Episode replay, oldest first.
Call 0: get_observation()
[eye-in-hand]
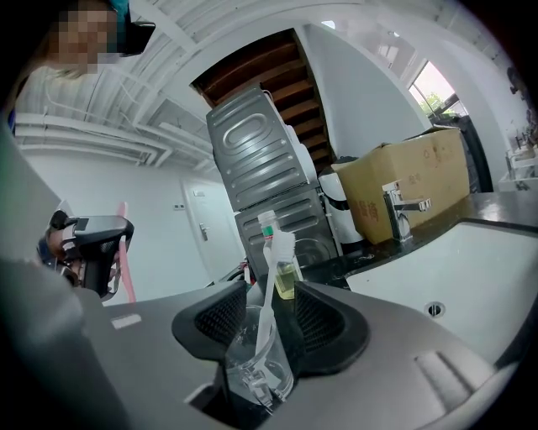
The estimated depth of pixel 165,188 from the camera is 1.83 m.
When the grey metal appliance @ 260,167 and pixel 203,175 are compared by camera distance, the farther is pixel 203,175.
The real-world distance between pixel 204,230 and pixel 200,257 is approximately 0.56 m.
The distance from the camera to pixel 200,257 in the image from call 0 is 2.11 m.
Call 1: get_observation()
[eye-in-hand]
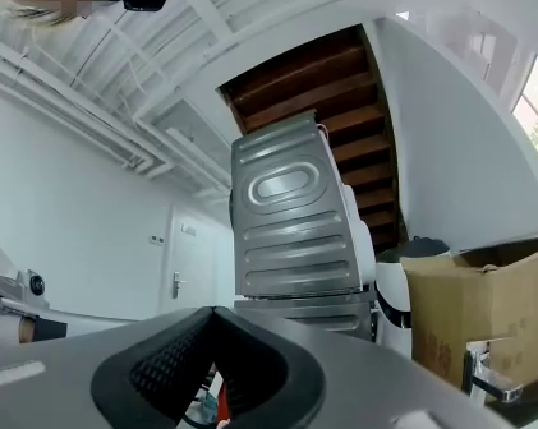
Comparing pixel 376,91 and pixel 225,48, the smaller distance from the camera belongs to pixel 225,48.
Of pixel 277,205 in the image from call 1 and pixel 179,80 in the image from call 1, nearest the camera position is pixel 277,205 in the image from call 1.
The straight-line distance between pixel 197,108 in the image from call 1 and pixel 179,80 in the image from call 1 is 0.33 m.
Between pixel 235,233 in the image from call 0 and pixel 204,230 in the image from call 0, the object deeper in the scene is pixel 235,233 in the image from call 0.
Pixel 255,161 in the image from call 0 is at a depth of 0.70 m.
